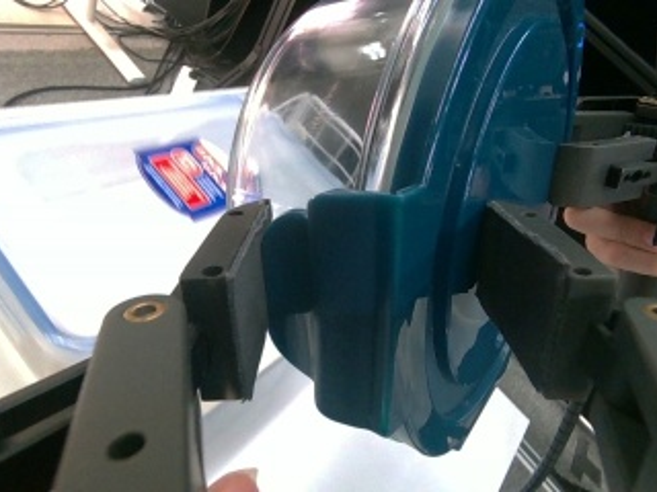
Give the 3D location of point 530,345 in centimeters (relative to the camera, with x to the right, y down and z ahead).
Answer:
(4.2, 2.1, 9.0)

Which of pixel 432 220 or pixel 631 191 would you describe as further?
pixel 631 191

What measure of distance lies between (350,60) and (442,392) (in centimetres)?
9.9

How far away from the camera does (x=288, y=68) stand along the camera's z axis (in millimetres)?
144

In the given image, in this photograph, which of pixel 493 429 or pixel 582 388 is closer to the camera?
pixel 582 388

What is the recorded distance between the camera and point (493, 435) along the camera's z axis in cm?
59.7

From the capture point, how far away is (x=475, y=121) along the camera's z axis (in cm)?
9.7

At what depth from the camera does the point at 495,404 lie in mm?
635

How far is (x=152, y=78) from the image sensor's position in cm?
164.9

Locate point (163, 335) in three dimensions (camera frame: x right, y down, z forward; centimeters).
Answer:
(-2.6, 1.4, 7.2)

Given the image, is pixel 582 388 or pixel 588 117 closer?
pixel 582 388

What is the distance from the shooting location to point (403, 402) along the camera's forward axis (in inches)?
4.22

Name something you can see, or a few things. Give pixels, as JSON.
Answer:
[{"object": "blue-rimmed lid", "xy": [46, 193]}]

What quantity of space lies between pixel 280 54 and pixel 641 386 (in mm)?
137

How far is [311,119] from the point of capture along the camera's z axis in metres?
0.127

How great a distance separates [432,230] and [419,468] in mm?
500

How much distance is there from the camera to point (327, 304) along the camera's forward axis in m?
0.099

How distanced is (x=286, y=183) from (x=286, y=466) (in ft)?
1.280
